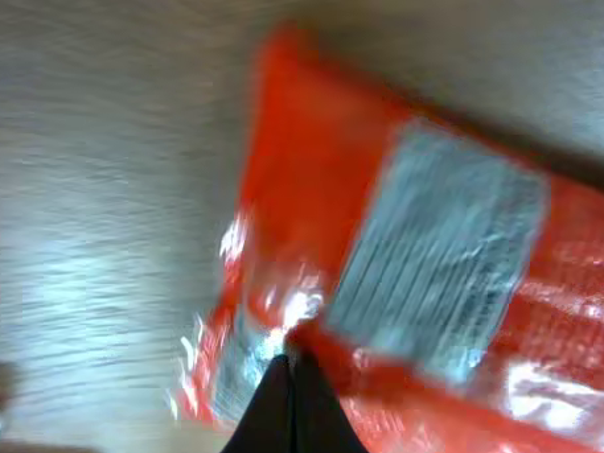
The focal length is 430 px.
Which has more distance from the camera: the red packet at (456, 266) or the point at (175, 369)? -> Of the point at (175, 369) and the red packet at (456, 266), the one with the larger depth is the point at (175, 369).
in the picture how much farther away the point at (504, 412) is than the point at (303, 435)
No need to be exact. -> Compared with the point at (303, 435), the point at (504, 412) is farther from the lens by 5 cm.
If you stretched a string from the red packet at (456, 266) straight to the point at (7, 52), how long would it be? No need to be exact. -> Measured point to point, the red packet at (456, 266) and the point at (7, 52) are 11 cm apart.
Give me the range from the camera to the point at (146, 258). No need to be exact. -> As far as I can tell, the point at (146, 258) is 12 cm from the camera.
